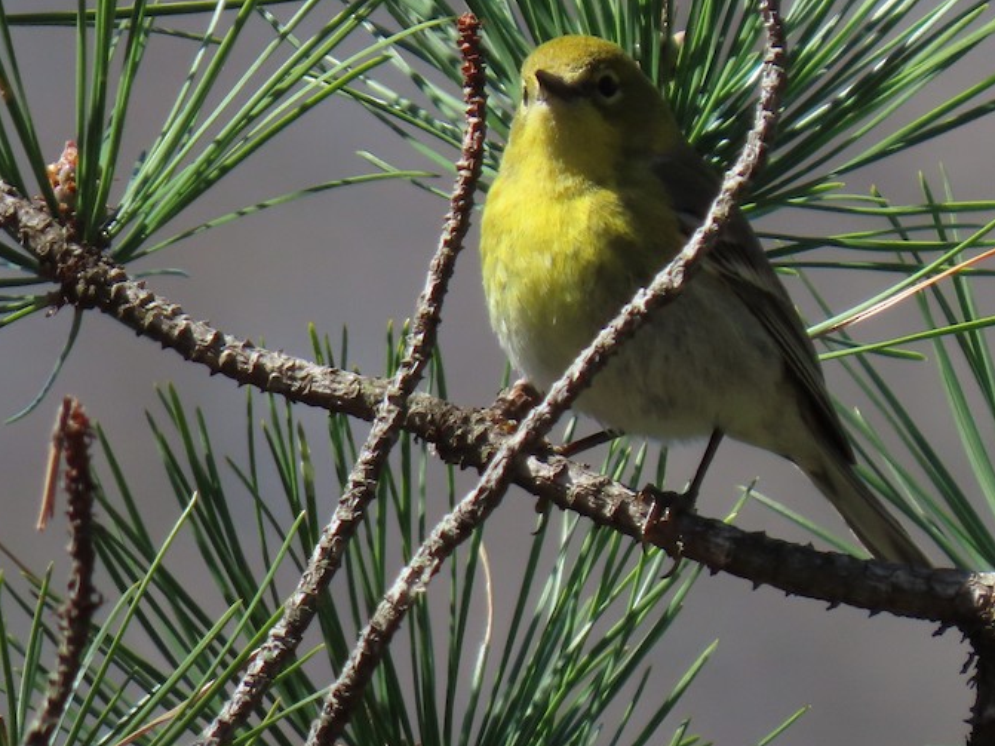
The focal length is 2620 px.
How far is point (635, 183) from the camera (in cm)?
47.2
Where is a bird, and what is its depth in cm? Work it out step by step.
Position in the image: (616, 242)
Edges: (521, 70), (912, 565)
Size in pixels = sqrt((912 - 521)^2 + (565 - 70)^2) = 631 px
True size: about 11.3 cm
Distance from the camera = focal length * true size / size in pixels = 2620 * 11.3 / 631 = 46.9 cm
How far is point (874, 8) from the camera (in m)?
0.375
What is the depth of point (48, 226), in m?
0.329
